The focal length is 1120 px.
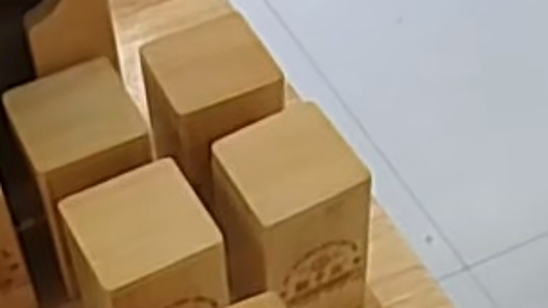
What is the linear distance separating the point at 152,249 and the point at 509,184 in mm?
1189

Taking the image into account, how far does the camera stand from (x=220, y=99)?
1.335 ft

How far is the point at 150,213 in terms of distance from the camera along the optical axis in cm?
37.1

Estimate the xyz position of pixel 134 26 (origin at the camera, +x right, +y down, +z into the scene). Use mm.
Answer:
(-70, -64, 561)

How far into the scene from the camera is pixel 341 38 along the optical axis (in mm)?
1619

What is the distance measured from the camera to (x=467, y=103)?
1536mm

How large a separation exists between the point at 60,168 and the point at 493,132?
1186 mm

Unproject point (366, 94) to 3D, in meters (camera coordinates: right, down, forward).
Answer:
(0.129, -0.083, 1.578)

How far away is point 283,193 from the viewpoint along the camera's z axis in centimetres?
37.8

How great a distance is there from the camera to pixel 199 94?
40.8 centimetres

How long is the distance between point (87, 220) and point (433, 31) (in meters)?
1.255

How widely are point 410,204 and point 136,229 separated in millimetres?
1035

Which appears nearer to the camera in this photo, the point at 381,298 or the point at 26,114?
the point at 26,114

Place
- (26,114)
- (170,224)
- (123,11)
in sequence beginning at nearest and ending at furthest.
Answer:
(170,224), (26,114), (123,11)

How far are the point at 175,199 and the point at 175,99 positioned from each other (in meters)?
0.047

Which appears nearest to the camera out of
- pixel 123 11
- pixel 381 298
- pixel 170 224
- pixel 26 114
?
pixel 170 224

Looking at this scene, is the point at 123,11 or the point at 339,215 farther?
the point at 123,11

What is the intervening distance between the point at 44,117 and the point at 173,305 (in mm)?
87

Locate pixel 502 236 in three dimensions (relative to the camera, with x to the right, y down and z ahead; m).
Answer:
(0.298, 0.109, 1.492)

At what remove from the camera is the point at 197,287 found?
1.239 feet

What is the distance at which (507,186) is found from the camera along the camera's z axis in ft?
4.923

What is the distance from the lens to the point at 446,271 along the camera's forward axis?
1.334 meters
